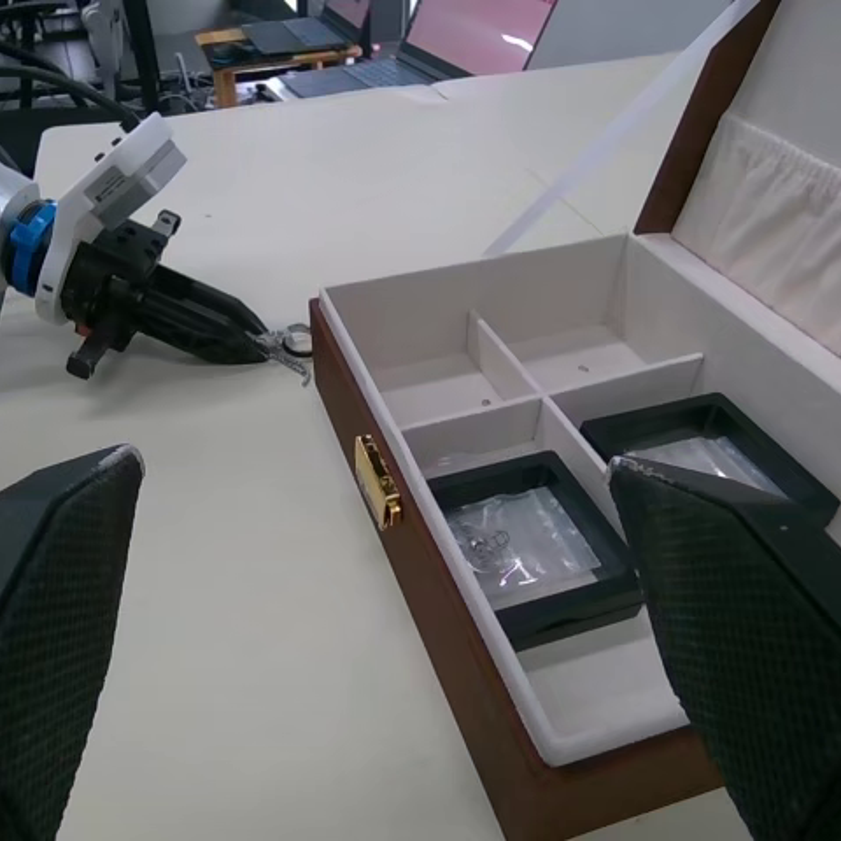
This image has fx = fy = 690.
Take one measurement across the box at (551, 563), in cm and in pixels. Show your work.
Actual size ≈ 6.9 cm
Edges: (499, 464), (586, 630)
Size in pixels = √((586 - 499)² + (630 - 464)²) = 187 px
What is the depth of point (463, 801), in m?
0.201
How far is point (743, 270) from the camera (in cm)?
30.1
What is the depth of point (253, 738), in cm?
21.8
